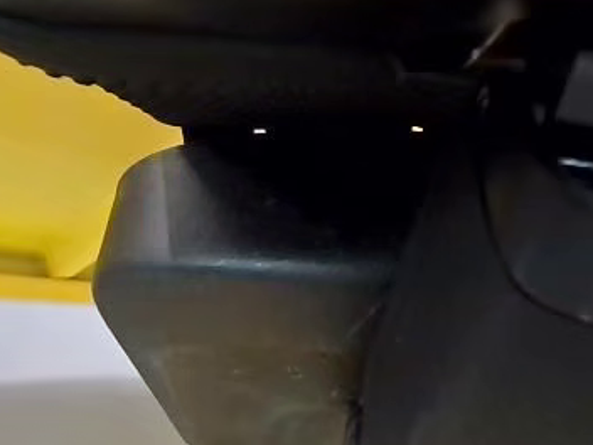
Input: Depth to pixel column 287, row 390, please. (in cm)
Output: 9.3
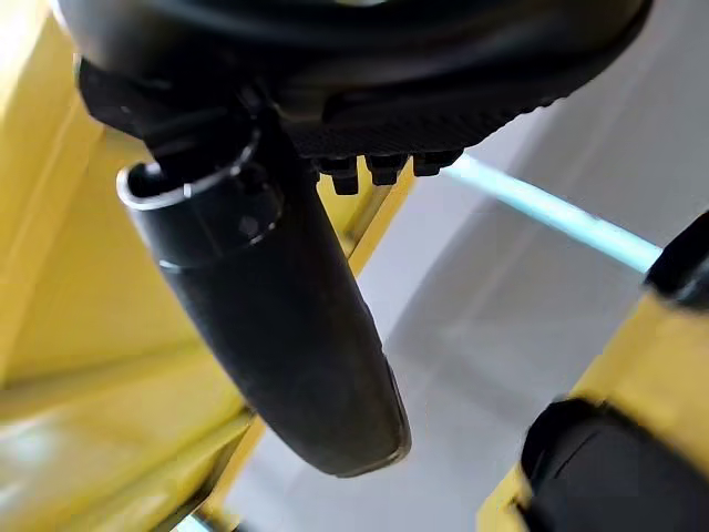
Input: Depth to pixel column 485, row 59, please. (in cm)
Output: 5.0
